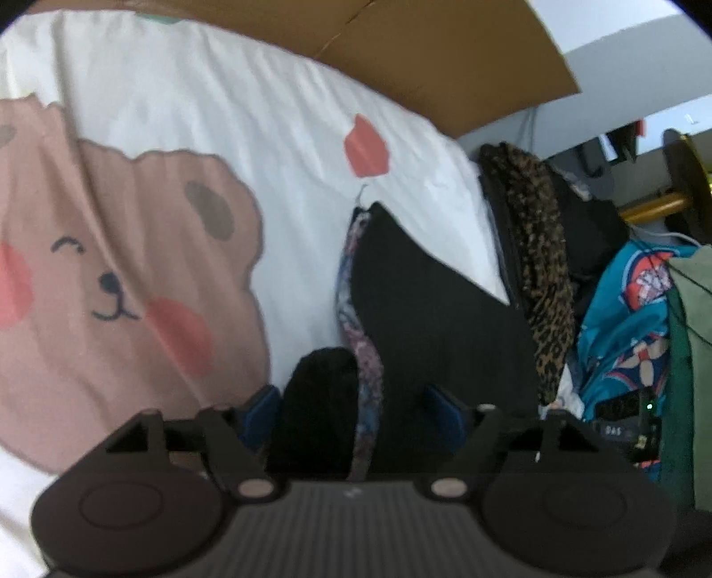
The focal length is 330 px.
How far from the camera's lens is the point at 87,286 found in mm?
100

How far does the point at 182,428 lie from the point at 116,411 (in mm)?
43

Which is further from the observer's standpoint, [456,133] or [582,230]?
[582,230]

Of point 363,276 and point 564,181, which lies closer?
point 363,276

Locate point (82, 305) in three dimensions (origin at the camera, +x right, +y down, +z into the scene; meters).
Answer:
(-0.107, -0.002, 0.097)

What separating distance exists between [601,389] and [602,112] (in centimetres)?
51.3

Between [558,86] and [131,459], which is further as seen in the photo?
[558,86]

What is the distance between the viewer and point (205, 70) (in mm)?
162

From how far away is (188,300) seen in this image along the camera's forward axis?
0.13 m

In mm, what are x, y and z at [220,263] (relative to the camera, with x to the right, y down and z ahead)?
(-64, -22, 148)

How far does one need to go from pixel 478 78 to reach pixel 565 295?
0.29m

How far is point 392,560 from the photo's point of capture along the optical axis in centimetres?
4.0

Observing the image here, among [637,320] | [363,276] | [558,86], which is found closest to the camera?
[363,276]

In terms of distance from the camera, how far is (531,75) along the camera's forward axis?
25.8cm

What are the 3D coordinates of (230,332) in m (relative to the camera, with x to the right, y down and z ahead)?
(-0.056, 0.010, 0.144)

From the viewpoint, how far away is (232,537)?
0.04m

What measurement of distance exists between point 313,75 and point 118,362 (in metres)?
0.27

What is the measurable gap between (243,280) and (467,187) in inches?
11.25

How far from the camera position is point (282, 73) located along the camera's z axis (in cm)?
21.2

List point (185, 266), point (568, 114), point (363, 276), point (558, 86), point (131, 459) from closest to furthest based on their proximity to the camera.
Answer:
1. point (131, 459)
2. point (185, 266)
3. point (363, 276)
4. point (558, 86)
5. point (568, 114)

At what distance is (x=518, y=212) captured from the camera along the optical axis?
1.203 ft

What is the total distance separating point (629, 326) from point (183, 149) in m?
0.70

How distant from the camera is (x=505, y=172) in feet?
1.24
